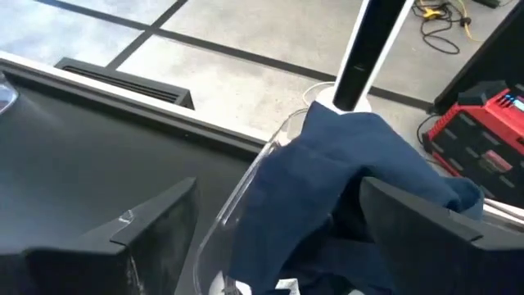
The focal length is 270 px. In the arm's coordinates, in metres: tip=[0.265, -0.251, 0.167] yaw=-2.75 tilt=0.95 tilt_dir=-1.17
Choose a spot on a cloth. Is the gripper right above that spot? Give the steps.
Cloth: pixel (299, 224)
Where the gripper would land: (280, 229)
Offset right in the picture ≈ 0.010 m
Offset up in the picture ≈ 0.001 m
Picture right, in the arm's axes = (cos(yaw), sin(yaw)) = (cos(-2.75), sin(-2.75)) = (-0.924, -0.382)
Picture up, in the arm's axes = (-sin(yaw), cos(yaw)) = (0.382, -0.924)
Move = offset right * picture right + offset up * picture up = 0.010 * (-0.924, -0.382) + 0.001 * (0.382, -0.924) = (-0.009, -0.005) m
Target = tip + move = (0.265, -0.251) + (-0.009, -0.005) = (0.256, -0.256) m
Distance to move = sqrt((-0.009)^2 + (-0.005)^2) = 0.010 m
Lined up (within 0.02 m)? 0.010 < 0.02, so yes
